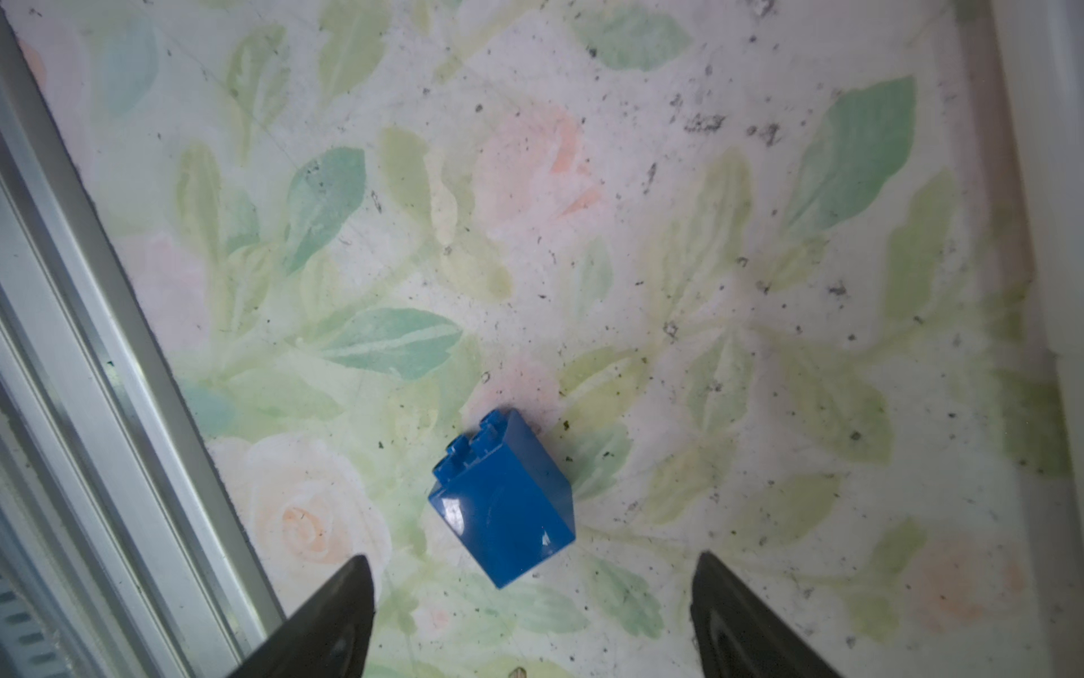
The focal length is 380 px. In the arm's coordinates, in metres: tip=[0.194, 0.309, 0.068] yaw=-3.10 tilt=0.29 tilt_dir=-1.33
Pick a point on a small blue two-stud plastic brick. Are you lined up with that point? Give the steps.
Small blue two-stud plastic brick: pixel (502, 490)
Spot straight below the gripper: (539, 514)
Gap right in the picture ≈ -0.012 m
Gap up in the picture ≈ 0.006 m
Picture right, in the arm's axes = (cos(yaw), sin(yaw)) = (cos(-3.10), sin(-3.10)) = (-0.999, -0.042)
Picture up, in the arm's axes = (-sin(yaw), cos(yaw)) = (0.042, -0.999)
Move = gap right × picture right + gap up × picture up = -0.012 × (-0.999, -0.042) + 0.006 × (0.042, -0.999) = (0.012, -0.005) m
New position = tip + move = (0.194, 0.309) + (0.012, -0.005) = (0.206, 0.304) m
Distance to move = √(0.012² + (-0.005)²) = 0.013 m
Lined up (within 0.02 m)? 0.013 < 0.02, so yes
